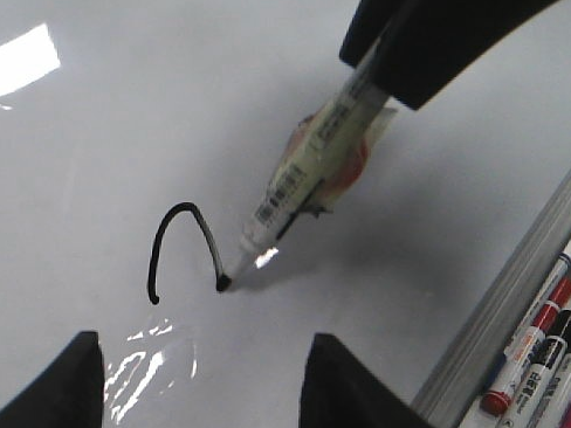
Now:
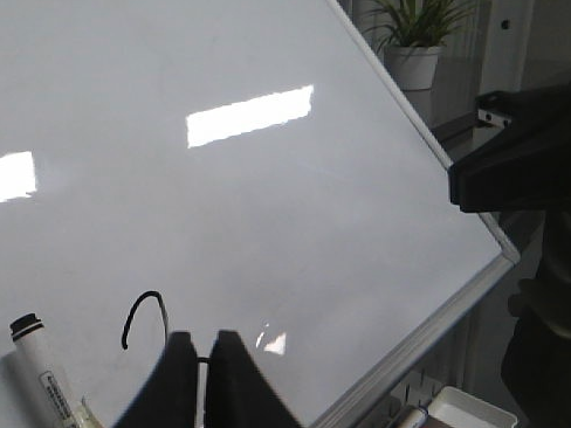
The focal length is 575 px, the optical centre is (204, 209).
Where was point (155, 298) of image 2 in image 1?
[188, 213]
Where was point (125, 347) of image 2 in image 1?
[156, 301]
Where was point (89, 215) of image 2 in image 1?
[57, 98]
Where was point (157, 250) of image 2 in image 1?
[179, 133]
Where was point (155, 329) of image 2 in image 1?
[196, 257]
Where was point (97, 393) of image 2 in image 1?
[122, 385]
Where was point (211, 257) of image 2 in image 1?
[265, 126]
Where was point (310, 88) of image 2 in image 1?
out of view
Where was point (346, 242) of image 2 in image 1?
hidden
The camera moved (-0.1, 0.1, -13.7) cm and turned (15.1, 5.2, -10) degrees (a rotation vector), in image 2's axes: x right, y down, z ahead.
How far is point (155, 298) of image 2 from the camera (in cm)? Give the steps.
Match in image 1: (188, 213)
Lens distortion: small
With the camera's turn undone = (188, 213) rotated by (-15.1, -5.2, 10) degrees = (120, 361)
Shift in y = 361 - 298 = 63 px
Pixels from centre = 361 - 209 = 152 px
Depth = (focal length · move down - pixels from centre · move ahead) / shift = (575 · 0.1 - 152 · (-13.7)) / 63 = (57.5 - (-2082.4)) / 63 = 2139.9 / 63 = 34.0 cm
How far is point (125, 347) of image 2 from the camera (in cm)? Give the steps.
Match in image 1: (156, 301)
Lens distortion: small
With the camera's turn undone = (156, 301) rotated by (-15.1, -5.2, 10) degrees = (66, 453)
Shift in y = 453 - 347 = 106 px
Pixels from centre = 453 - 209 = 244 px
Depth = (focal length · move down - pixels from centre · move ahead) / shift = (575 · 0.1 - 244 · (-13.7)) / 106 = (57.5 - (-3342.8)) / 106 = 3400.3 / 106 = 32.1 cm
